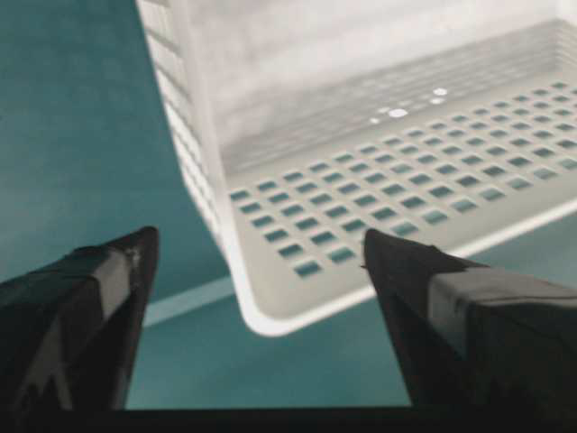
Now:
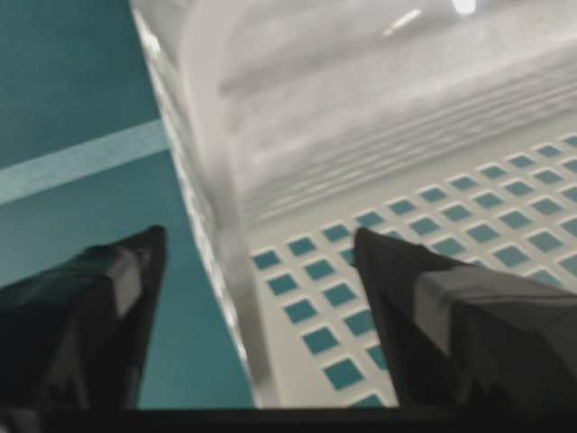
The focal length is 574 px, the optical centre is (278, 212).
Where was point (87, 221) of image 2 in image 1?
[163, 345]
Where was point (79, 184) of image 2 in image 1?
[161, 322]
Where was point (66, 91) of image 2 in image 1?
[160, 267]
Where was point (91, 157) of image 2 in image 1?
[170, 305]
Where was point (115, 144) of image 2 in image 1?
[185, 297]
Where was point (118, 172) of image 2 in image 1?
[185, 314]
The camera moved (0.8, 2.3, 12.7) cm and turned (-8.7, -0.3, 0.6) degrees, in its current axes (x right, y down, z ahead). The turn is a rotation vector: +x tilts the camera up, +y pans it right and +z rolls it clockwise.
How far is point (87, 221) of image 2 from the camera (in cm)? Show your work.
Match in image 1: (163, 345)
Lens distortion: small
Without the rotation = (163, 345) rotated by (8.7, 0.3, -0.6) degrees = (170, 257)
Disparity in x = 170 - 87 = 83 px
Pixels from centre = 170 - 278 = -108 px
Depth = (focal length × move right - pixels from centre × move ahead) / disparity = (574 × 0.8 - (-108) × 12.7) / 83 = (459.2 - (-1371.6)) / 83 = 1830.8 / 83 = 22.1 cm
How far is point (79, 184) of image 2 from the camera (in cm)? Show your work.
Match in image 1: (161, 322)
Lens distortion: small
Without the rotation = (161, 322) rotated by (8.7, 0.3, -0.6) degrees = (167, 235)
Disparity in x = 167 - 79 = 88 px
Pixels from centre = 167 - 278 = -111 px
Depth = (focal length × move right - pixels from centre × move ahead) / disparity = (574 × 0.8 - (-111) × 12.7) / 88 = (459.2 - (-1409.7)) / 88 = 1868.9 / 88 = 21.2 cm
